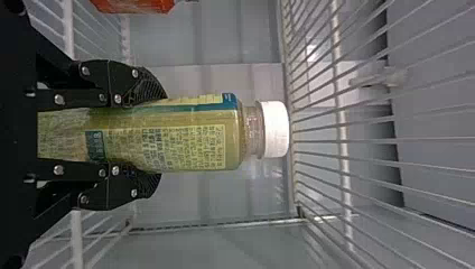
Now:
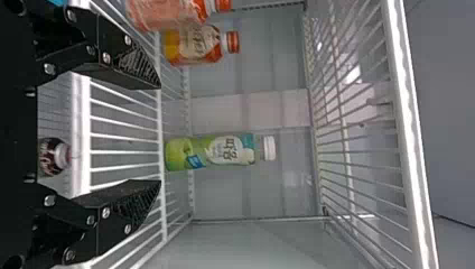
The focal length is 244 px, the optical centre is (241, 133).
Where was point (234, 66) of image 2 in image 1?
[192, 29]
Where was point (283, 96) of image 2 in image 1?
[254, 70]
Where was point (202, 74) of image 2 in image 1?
[148, 35]
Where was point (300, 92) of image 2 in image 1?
[274, 66]
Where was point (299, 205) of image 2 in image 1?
[269, 204]
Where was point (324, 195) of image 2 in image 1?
[299, 192]
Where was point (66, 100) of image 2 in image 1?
out of view
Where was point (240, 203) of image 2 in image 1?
[196, 203]
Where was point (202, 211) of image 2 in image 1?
[146, 216]
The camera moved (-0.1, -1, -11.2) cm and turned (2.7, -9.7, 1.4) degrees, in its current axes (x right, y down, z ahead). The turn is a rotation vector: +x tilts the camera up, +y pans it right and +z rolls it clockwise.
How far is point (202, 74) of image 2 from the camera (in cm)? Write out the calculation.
Match in image 1: (148, 35)
Lens distortion: small
Corrected for the turn = (148, 35) rotated by (-2.7, 9.7, -1.4) degrees = (192, 54)
Shift in y = 54 − 74 = -20 px
Pixels from centre = 54 − 133 = -79 px
Depth = (focal length × move down − pixels from centre × move ahead) / shift = (244 × (-1) − (-79) × (-11.2)) / (-20) = (-244 − 884.8) / (-20) = -1128.8 / (-20) = 56.4 cm
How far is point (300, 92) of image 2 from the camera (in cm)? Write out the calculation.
Match in image 1: (274, 66)
Lens distortion: small
Corrected for the turn = (274, 66) rotated by (-2.7, 9.7, -1.4) degrees = (315, 75)
Shift in y = 75 − 92 = -17 px
Pixels from centre = 75 − 133 = -58 px
Depth = (focal length × move down − pixels from centre × move ahead) / shift = (244 × (-1) − (-58) × (-11.2)) / (-17) = (-244 − 649.6) / (-17) = -893.6 / (-17) = 52.6 cm
